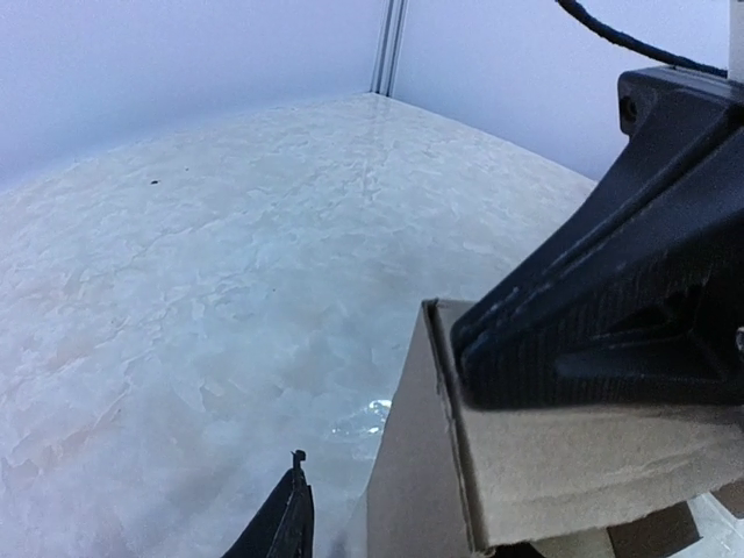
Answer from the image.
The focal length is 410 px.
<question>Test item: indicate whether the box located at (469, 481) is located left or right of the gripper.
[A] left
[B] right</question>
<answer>[B] right</answer>
